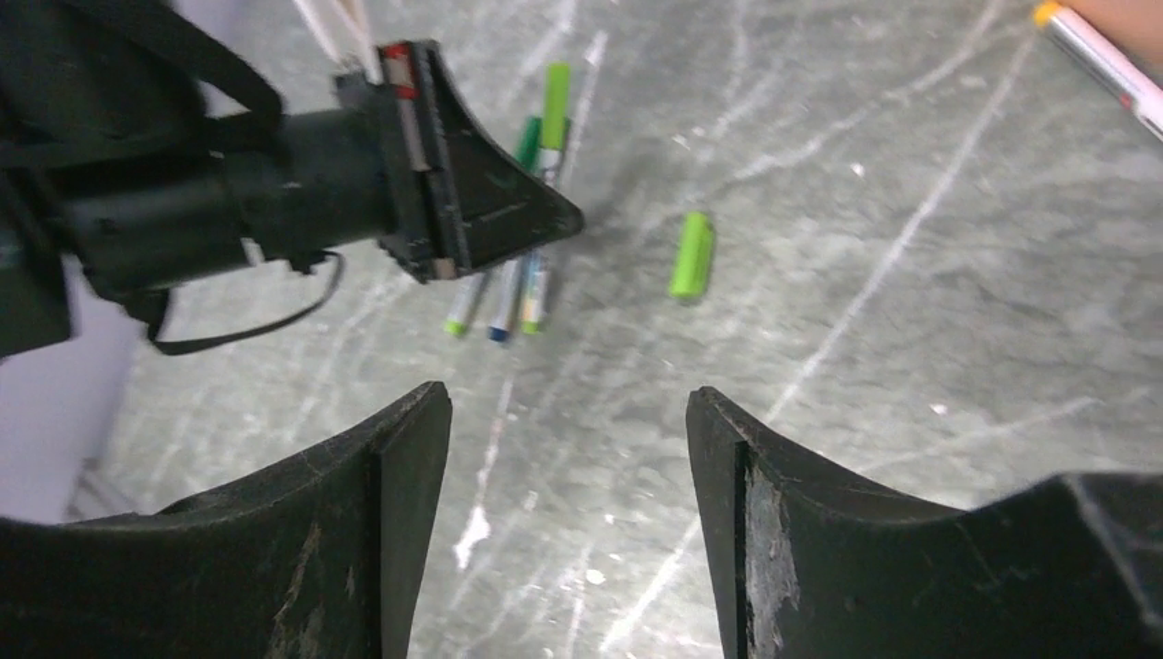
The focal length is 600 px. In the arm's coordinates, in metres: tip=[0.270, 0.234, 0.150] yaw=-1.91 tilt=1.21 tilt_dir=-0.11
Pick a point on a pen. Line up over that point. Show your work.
Pen: pixel (1080, 40)
Going straight down, the gripper lands at: (749, 443)
Offset right in the picture ≈ 0.141 m
Offset up in the picture ≈ 0.140 m
Picture right, in the arm's axes = (cos(yaw), sin(yaw)) = (cos(-1.91), sin(-1.91)) = (-0.333, -0.943)
Picture up, in the arm's axes = (-sin(yaw), cos(yaw)) = (0.943, -0.333)
Move = offset right × picture right + offset up × picture up = 0.141 × (-0.333, -0.943) + 0.140 × (0.943, -0.333) = (0.085, -0.180) m
Target = tip + move = (0.270, 0.234) + (0.085, -0.180) = (0.355, 0.054) m
Distance to move = √(0.085² + (-0.180)²) = 0.199 m
Lined up already (within 0.02 m)? 0.199 ≥ 0.02, so no
